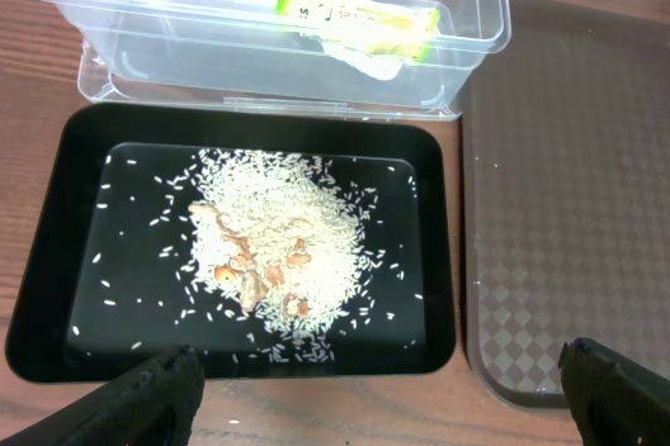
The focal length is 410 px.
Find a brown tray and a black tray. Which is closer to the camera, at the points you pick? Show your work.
Brown tray: pixel (618, 250), depth ≈ 36.7 cm
Black tray: pixel (155, 136), depth ≈ 31.9 cm
Comparison: 31.9 < 36.7
Closer: black tray
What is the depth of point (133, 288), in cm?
28.7
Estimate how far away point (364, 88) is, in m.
0.341
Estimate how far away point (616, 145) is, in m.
0.408
